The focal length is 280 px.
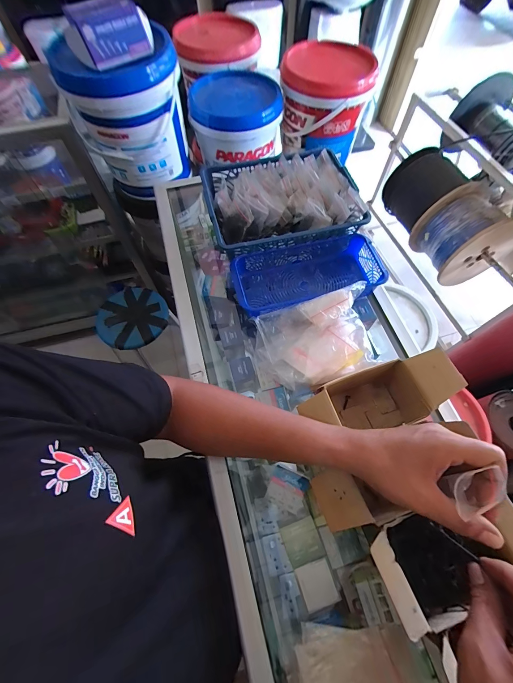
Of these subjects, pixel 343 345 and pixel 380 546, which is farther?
pixel 343 345

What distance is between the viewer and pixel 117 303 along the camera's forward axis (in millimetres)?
1323

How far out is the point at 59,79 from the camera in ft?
2.334

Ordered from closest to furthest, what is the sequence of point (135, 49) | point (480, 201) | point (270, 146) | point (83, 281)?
point (135, 49)
point (270, 146)
point (480, 201)
point (83, 281)

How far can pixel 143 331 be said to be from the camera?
124.7cm

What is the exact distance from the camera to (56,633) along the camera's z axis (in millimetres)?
159

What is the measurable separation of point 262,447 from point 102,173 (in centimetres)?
125.8

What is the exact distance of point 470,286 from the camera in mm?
1785

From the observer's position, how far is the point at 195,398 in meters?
0.360

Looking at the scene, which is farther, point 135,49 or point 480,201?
point 480,201

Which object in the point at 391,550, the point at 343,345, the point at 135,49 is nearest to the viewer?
the point at 391,550

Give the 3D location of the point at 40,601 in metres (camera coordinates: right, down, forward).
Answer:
(-0.120, 0.146, 0.158)

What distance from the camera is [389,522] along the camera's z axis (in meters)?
0.311

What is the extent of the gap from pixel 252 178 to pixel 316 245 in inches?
8.12

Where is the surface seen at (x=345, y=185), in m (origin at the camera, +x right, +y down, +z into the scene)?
(0.176, -0.304, 0.560)

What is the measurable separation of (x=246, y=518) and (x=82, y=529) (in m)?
0.697

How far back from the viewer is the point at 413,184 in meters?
1.351

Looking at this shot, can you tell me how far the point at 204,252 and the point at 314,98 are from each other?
0.665 metres

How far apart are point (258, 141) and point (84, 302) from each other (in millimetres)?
1266

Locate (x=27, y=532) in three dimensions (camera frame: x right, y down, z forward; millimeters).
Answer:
(-134, 113, 167)

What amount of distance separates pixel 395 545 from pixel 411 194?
5.103ft

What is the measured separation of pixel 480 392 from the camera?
125.8cm

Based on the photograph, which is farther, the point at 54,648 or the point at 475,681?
the point at 475,681
